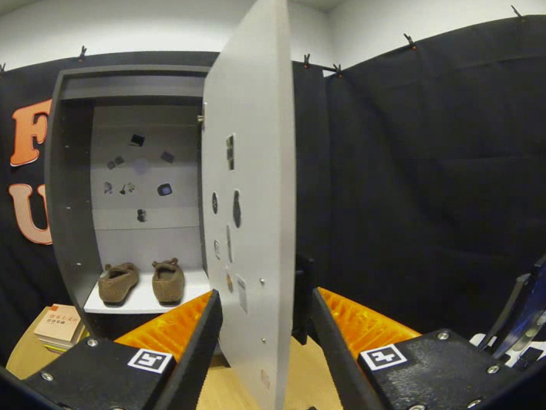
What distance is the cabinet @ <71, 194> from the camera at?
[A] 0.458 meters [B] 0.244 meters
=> [A] 0.458 meters
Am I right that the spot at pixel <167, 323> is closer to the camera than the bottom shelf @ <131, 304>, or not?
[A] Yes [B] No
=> [A] Yes
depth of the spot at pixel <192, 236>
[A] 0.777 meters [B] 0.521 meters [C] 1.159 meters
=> [A] 0.777 meters
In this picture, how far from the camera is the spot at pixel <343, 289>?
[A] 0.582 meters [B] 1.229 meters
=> [B] 1.229 meters
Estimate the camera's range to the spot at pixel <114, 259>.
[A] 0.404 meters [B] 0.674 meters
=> [B] 0.674 meters
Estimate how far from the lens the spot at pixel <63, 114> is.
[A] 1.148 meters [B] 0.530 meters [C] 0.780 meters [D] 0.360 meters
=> [D] 0.360 meters
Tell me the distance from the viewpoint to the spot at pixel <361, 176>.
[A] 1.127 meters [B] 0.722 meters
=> [A] 1.127 meters
